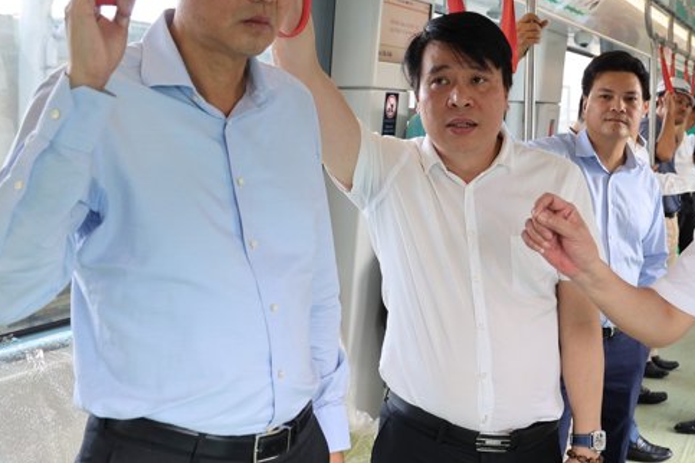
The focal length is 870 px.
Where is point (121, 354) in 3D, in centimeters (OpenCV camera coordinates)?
(-39, 21, 162)

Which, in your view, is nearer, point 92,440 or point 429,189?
point 92,440

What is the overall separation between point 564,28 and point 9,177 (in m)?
6.16

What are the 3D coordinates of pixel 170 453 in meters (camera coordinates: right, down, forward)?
(-0.30, 0.38, 1.61)

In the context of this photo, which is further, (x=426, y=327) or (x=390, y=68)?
(x=390, y=68)

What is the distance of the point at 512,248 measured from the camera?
223 cm

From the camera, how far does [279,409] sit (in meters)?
1.72

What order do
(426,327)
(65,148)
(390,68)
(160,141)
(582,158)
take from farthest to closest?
(390,68), (582,158), (426,327), (160,141), (65,148)

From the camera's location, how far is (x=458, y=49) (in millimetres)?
2294

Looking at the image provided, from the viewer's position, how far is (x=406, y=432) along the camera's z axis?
226 centimetres

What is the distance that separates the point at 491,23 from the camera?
2362mm

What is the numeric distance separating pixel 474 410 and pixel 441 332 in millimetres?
209

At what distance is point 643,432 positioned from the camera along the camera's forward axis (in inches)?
209

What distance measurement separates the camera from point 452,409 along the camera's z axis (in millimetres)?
2189

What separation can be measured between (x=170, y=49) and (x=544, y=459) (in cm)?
139

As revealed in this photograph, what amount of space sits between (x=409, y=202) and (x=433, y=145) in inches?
6.8

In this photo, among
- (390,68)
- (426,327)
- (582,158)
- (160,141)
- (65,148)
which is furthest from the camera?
(390,68)

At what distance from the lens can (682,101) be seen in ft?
20.2

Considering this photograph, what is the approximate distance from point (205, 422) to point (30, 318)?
1.84 m

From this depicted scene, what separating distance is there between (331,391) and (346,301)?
2648mm

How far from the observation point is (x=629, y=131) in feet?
11.9

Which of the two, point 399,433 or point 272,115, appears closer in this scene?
point 272,115

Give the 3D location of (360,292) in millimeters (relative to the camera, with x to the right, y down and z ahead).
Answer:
(79, 321, 4697)
